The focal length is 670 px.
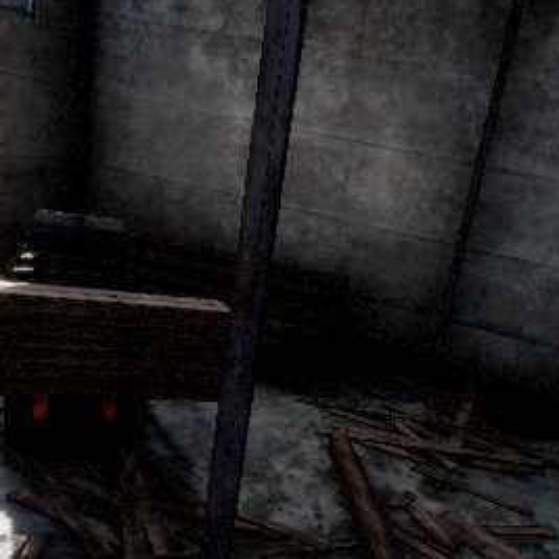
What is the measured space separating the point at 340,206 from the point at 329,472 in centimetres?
582

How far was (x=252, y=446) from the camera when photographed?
8395mm

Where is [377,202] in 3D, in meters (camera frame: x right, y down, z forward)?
(1.81, -1.29, 12.18)

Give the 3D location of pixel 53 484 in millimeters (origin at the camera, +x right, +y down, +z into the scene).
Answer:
(-2248, 2099, 6771)

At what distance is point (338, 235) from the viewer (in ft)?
41.2

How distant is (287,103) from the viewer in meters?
4.10

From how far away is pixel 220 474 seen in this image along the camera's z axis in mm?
4369

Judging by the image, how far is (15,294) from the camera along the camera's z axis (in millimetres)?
6189

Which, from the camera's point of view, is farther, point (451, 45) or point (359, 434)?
point (451, 45)

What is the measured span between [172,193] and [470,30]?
6.22m

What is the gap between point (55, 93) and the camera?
546 inches

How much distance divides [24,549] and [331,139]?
8783 millimetres

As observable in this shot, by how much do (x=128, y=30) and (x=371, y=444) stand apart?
9.32m

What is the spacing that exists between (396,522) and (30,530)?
364cm

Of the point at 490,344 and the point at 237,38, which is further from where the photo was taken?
the point at 237,38

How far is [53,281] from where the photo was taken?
12484 millimetres

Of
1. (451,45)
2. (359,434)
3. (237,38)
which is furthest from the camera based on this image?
(237,38)

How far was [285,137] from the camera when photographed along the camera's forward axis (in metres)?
4.16

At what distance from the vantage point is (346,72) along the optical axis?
12.2 meters

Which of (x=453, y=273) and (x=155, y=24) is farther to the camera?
(x=155, y=24)

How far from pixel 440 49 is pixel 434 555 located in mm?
8312

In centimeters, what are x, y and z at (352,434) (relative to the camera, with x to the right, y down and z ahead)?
(104, 217, 901)

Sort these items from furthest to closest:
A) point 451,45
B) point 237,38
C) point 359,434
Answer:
1. point 237,38
2. point 451,45
3. point 359,434
